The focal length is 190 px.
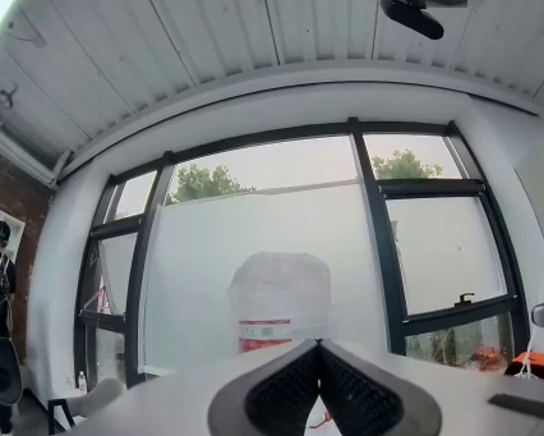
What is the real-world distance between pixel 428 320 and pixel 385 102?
61.44 inches

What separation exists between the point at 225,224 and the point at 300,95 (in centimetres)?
107.8

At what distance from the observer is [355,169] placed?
1.29 metres

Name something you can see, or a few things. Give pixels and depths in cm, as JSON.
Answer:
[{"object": "bottle", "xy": [281, 299], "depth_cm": 39.6}]

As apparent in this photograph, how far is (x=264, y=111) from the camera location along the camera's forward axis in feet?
4.84

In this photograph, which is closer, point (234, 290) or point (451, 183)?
point (234, 290)

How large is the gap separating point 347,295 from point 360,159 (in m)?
0.91

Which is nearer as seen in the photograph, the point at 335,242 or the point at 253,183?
the point at 335,242

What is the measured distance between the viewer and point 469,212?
2.848ft

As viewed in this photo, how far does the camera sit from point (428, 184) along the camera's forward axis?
998 millimetres

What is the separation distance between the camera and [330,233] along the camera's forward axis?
1.11m

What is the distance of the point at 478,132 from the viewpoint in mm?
934

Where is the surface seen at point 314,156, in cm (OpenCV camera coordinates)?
(31.6, -48.0, 145.1)

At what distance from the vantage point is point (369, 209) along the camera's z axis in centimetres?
104.1

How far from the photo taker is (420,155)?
1232 millimetres

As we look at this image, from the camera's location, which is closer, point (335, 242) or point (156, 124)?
point (335, 242)

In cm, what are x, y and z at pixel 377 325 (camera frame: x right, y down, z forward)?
(53.1, 55.6, 79.7)

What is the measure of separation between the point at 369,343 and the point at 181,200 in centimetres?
170.7
